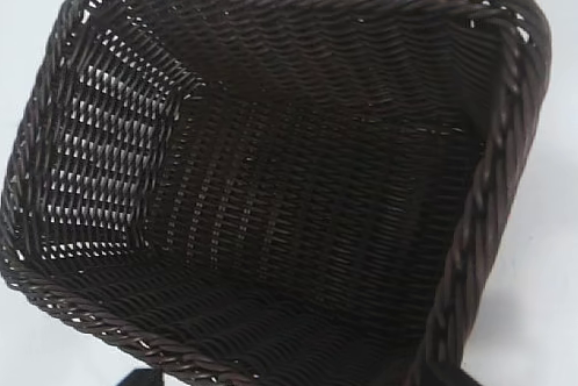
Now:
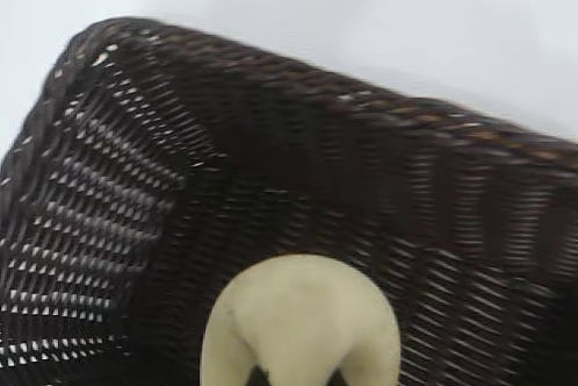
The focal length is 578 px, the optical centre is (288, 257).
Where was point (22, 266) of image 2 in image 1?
[53, 186]
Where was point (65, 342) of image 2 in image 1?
[95, 244]
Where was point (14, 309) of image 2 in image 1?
[52, 220]
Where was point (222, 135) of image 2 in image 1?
[188, 64]
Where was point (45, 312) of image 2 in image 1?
[77, 222]
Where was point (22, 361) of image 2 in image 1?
[61, 256]
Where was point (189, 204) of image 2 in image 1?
[183, 129]
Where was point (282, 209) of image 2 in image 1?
[250, 116]
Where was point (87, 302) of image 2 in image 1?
[111, 216]
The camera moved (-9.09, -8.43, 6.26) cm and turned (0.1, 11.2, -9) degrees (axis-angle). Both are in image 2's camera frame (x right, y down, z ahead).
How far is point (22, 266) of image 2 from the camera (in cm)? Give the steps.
Match in image 1: (53, 186)
Lens distortion: small
Corrected for the turn = (53, 186) rotated by (-0.1, -11.2, 9) degrees = (-75, 130)
Parallax in y = 130 - 266 = -136 px
Pixels from centre = 130 - 257 = -127 px
Depth = (focal length * move down - pixels from centre * move ahead) / parallax = (578 * (-8.43) - (-127) * 6.26) / (-136) = (-4872.54 - (-795.02)) / (-136) = -4077.52 / (-136) = 30.0 cm
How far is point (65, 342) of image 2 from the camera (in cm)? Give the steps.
Match in image 1: (95, 244)
Lens distortion: small
Corrected for the turn = (95, 244) rotated by (-0.1, -11.2, 9) degrees = (-36, 202)
Parallax in y = 202 - 342 = -140 px
Pixels from centre = 202 - 257 = -55 px
Depth = (focal length * move down - pixels from centre * move ahead) / parallax = (578 * (-8.43) - (-55) * 6.26) / (-140) = (-4872.54 - (-344.3)) / (-140) = -4528.24 / (-140) = 32.3 cm
